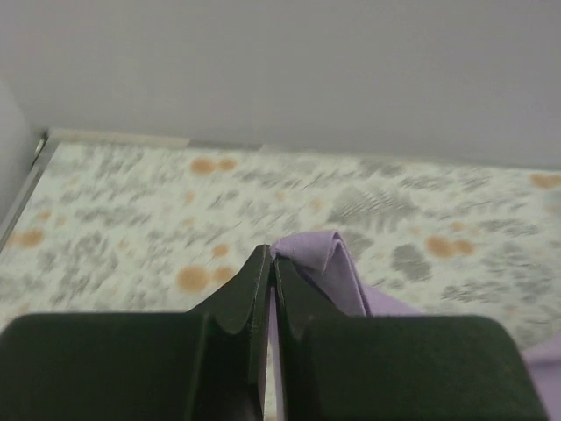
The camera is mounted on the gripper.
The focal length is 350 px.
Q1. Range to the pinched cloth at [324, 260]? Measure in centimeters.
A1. Roughly 13.3 centimeters.

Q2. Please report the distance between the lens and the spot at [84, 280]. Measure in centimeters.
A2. Roughly 42.5 centimeters.

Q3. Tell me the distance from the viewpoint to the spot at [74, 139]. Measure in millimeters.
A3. Roughly 584 millimeters.

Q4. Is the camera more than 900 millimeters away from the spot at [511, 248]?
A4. No.

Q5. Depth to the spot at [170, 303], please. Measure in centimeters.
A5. Roughly 41.7 centimeters.

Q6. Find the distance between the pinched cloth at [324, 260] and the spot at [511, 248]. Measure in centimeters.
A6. Roughly 51.9 centimeters.

